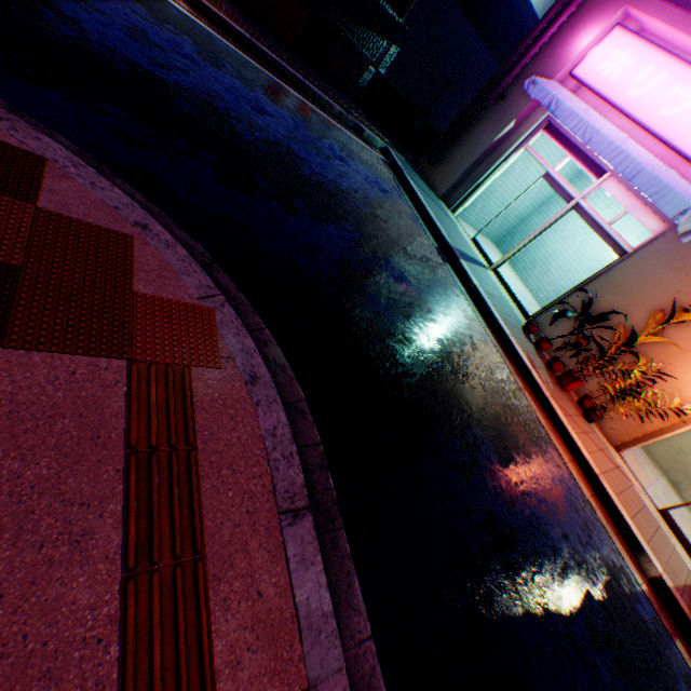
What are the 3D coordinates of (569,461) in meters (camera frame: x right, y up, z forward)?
(3.65, -1.89, 5.62)

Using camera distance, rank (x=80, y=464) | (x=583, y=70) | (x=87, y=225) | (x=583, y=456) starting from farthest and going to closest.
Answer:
(x=583, y=70) > (x=583, y=456) > (x=87, y=225) > (x=80, y=464)

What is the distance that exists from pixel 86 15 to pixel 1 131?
10.8 feet

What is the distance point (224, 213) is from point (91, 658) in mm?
3403

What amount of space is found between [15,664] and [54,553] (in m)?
0.31

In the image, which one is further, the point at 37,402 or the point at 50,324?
the point at 50,324

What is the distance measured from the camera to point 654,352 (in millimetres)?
6672

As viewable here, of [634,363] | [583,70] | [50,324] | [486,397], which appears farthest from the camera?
[583,70]

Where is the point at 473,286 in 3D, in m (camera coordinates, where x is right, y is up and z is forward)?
(2.78, 1.28, 7.52)

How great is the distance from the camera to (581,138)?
7.37 metres

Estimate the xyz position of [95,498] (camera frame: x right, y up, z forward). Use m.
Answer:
(-1.04, -0.64, 1.44)

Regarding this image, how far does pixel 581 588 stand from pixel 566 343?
4.74 m

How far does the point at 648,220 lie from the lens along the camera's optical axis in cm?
715

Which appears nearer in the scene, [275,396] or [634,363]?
[275,396]

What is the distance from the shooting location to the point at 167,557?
1479 millimetres

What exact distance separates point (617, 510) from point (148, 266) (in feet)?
22.5

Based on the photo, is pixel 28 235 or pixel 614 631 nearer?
pixel 28 235

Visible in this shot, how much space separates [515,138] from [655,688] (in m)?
10.9

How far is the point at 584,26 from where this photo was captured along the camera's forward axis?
820cm

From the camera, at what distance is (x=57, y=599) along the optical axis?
4.00 ft

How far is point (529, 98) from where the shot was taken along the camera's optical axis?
8953 millimetres

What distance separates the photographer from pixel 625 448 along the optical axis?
6.91 metres

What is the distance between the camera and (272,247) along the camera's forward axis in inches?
147
